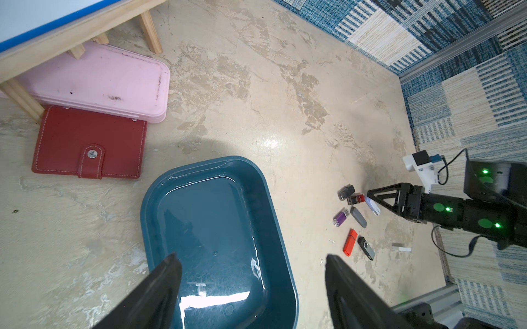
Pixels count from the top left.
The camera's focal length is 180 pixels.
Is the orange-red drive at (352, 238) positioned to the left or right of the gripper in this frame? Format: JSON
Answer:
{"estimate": "right"}
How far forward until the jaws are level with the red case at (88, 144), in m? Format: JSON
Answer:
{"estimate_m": 0.147}
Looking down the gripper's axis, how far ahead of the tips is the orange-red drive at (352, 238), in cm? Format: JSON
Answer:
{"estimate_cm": 23.5}
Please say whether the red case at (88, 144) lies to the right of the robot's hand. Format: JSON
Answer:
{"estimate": false}
